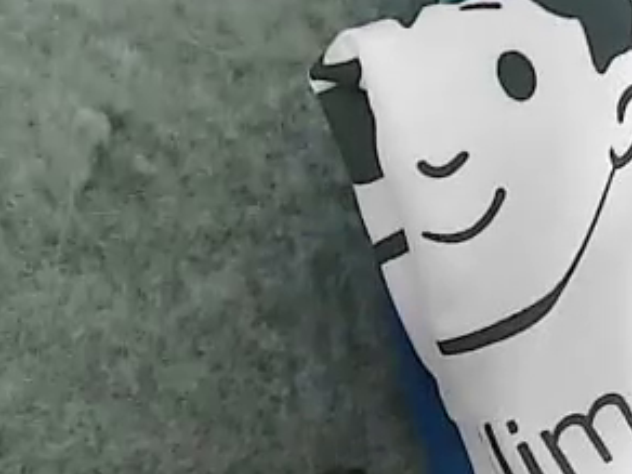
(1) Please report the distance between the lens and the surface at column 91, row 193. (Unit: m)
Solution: 0.248 m
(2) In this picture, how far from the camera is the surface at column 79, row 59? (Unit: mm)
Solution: 255 mm
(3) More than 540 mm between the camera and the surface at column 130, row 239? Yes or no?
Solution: no
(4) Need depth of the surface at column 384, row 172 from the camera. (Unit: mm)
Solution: 205 mm
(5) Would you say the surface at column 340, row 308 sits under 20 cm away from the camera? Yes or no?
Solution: no
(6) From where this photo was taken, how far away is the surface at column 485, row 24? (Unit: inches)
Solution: 8.1 in
